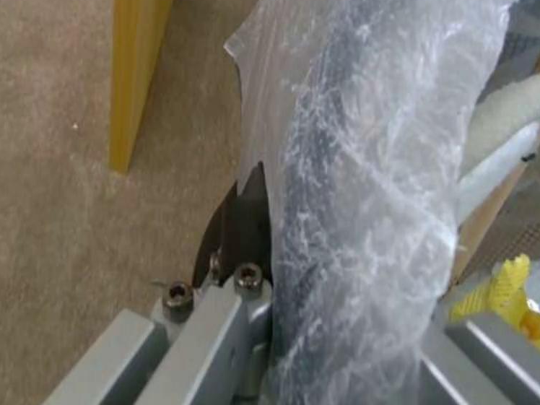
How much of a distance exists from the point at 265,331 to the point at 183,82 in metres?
0.494

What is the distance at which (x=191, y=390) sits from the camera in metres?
0.068

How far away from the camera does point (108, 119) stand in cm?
46.8

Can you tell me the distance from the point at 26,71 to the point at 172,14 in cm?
24.5

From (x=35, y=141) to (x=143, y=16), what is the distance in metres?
0.202

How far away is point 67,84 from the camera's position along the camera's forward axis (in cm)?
46.5

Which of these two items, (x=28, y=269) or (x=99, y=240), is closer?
(x=28, y=269)

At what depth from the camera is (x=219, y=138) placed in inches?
20.70

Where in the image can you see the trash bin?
[356, 185]

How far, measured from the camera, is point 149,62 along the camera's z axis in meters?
0.455

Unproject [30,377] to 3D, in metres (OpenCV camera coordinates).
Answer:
(-0.231, 0.127, 0.320)

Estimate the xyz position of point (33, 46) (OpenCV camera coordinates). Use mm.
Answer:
(-338, -168, 470)

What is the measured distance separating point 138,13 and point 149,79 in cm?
19.1

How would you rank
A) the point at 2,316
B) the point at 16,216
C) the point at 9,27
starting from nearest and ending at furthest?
the point at 2,316
the point at 16,216
the point at 9,27

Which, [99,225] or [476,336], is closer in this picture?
[476,336]

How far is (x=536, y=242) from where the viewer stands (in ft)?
0.673

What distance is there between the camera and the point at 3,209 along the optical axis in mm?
369

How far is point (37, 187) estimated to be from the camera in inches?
15.52
